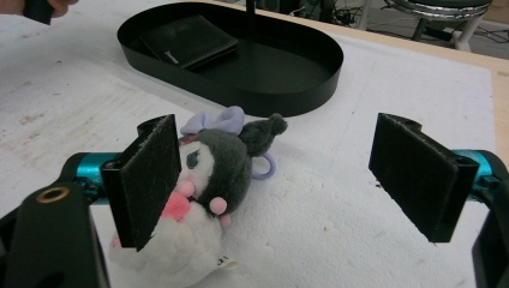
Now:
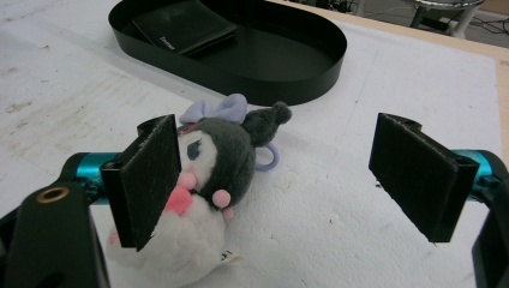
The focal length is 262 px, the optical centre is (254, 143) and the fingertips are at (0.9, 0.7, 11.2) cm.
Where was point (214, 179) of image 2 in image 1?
[211, 187]
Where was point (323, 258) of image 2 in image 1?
[317, 264]
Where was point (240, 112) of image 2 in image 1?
[238, 123]
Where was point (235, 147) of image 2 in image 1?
[232, 156]
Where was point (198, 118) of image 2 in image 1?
[198, 129]
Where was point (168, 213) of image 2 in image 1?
[167, 218]
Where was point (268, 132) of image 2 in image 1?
[263, 143]
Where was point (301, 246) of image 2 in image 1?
[296, 253]
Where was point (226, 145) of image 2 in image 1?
[223, 155]
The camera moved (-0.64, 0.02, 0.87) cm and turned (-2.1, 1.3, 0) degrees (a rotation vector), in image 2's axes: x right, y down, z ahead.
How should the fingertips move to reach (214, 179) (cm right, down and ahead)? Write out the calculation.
In image 1: (211, 187)
Lens distortion: small
Without the rotation = (211, 187) rotated by (2.1, -1.3, 0) degrees = (205, 177)
Shift in x = 205 − 214 = -9 px, too small to triangulate
Estimated depth ≈ 14.4 cm
Right of the camera = (x − centre x) × depth / focal length = (214 − 254) × 14.4 / 262 = -2.2 cm
Down from the camera = (y − centre y) × depth / focal length = (179 − 143) × 14.4 / 262 = 2.0 cm
From the fingertips = (right, down, depth) − fingertips = (-2.2, 2.0, 14.4) − (0.9, 0.7, 11.2) = (-3.1, 1.3, 3.2) cm
Between the fingers? no
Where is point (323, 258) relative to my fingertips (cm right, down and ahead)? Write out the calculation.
In image 1: (317, 264)
Lens distortion: small
Without the rotation = (317, 264) rotated by (2.1, -1.3, 0) degrees = (310, 252)
Shift in x = 310 − 323 = -13 px
Pixels from centre = 310 − 254 = 56 px
Depth = (focal length × move right − pixels from centre × move ahead) / shift = (262 × (-0.64) − 56 × 0.87) / (-13) = (-167.68 − 48.72) / (-13) = -216.4 / (-13) = 16.6 cm
Right of the camera = (x − centre x) × depth / focal length = (323 − 254) × 16.6 / 262 = 4.4 cm
Down from the camera = (y − centre y) × depth / focal length = (258 − 143) × 16.6 / 262 = 7.3 cm
From the fingertips = (right, down, depth) − fingertips = (4.4, 7.3, 16.6) − (0.9, 0.7, 11.2) = (3.5, 6.6, 5.4) cm
Between the fingers? no
